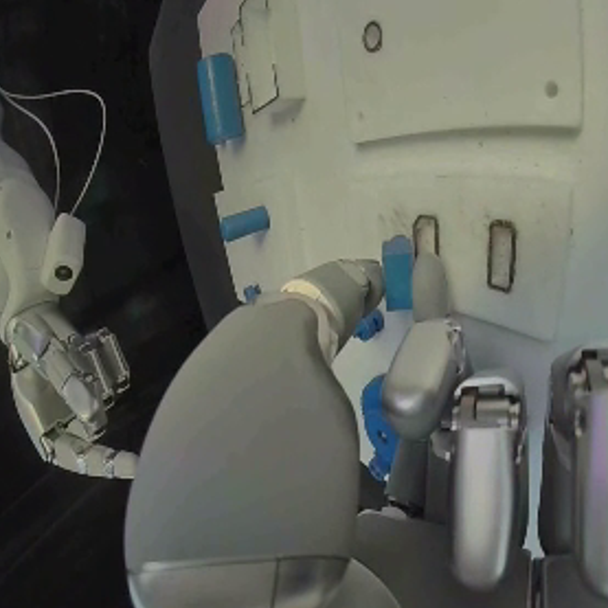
How far is the spot at pixel (415,196) located from the spot at pixel (505,282) in millimetres?
=> About 51 mm
How far into the scene is the spot at pixel (473,156), counting from the camera in millimetres?
=> About 105 mm
Please compare the spot at pixel (505,282) and the spot at pixel (415,196) and say which is nearer to the camera.
=> The spot at pixel (505,282)
What's the camera depth reading for the spot at pixel (494,192) in millimetres?
=> About 96 mm
Measure the straight-line distance from the spot at pixel (473,156) to the spot at pixel (532,141). Answer in millimetres.
=> About 26 mm
What's the as-the-crow-flies distance from the spot at pixel (510,117) to the spot at pixel (494,192) in millimetres?
=> About 24 mm
